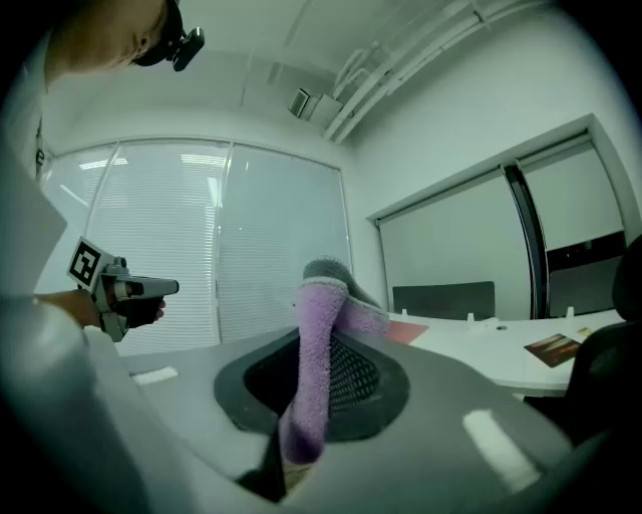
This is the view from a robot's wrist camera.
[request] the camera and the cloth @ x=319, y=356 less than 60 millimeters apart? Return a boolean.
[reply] False
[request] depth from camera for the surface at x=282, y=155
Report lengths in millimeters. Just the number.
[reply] 1389
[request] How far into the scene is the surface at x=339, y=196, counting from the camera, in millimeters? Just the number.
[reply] 1630
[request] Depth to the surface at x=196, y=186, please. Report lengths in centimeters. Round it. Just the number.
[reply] 96
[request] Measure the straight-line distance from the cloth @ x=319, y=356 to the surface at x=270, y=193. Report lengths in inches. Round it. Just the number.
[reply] 55
